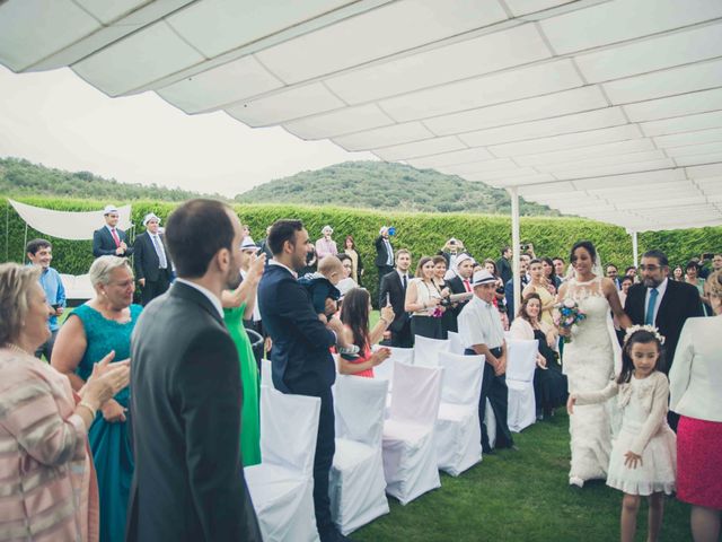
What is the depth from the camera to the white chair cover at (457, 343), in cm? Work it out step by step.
Edge pixels: (454, 332), (458, 354)
Actual span across the view ~ 25.4 cm
Span in pixels = sqrt((458 - 454)**2 + (354 - 332)**2) = 22 px
Focal length ~ 540 px
Depth = focal length * actual span / span in pixels = 540 * 25.4 / 22 = 623.5 cm
